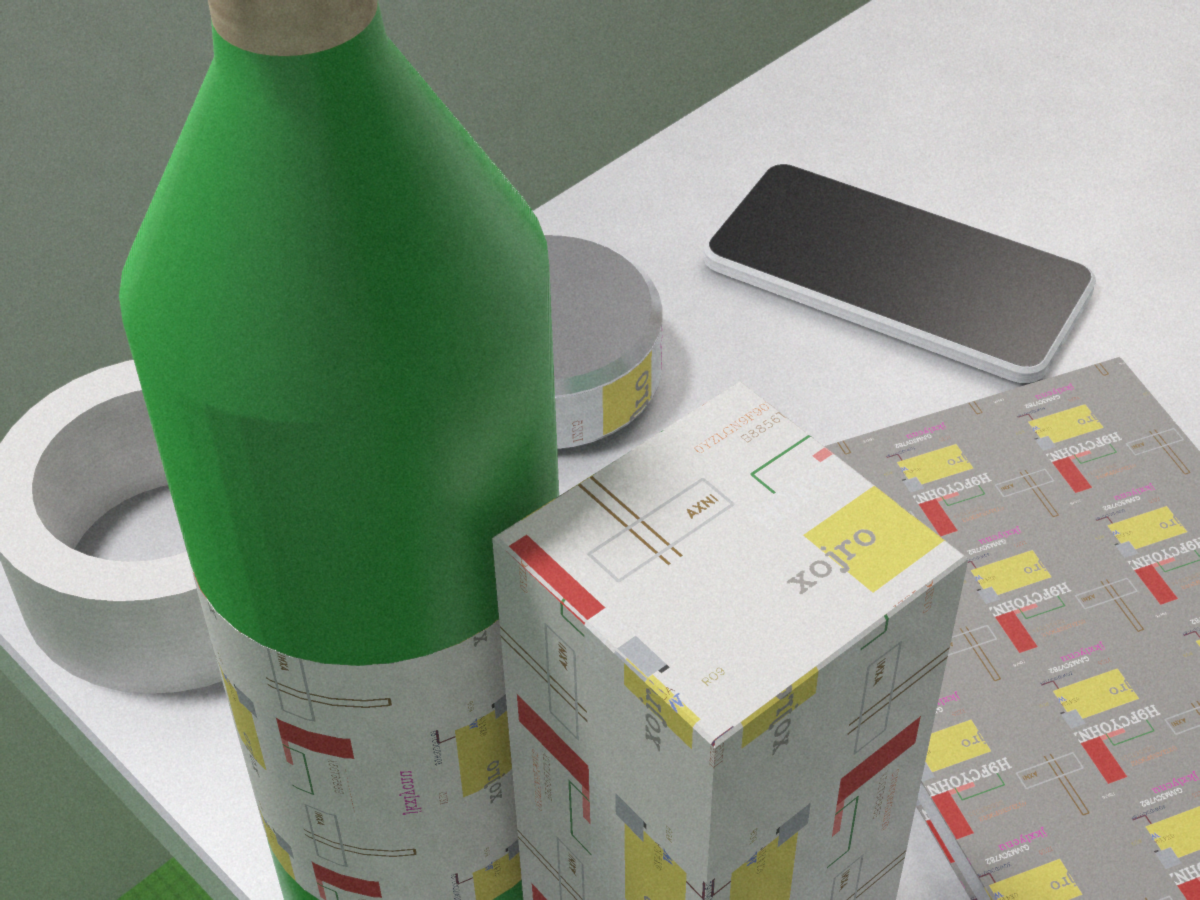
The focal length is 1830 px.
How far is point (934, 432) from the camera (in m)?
0.642
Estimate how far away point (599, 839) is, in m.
0.420
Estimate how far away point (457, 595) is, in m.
0.395
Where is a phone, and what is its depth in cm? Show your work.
Position in the image: (902, 271)
Endpoints: (734, 206), (1070, 330)
Apparent size = sqrt((1070 - 734)^2 + (330 - 206)^2) = 358 px
True size: about 14.2 cm
Depth = focal length * true size / apparent size = 1830 * 14.2 / 358 = 72.6 cm
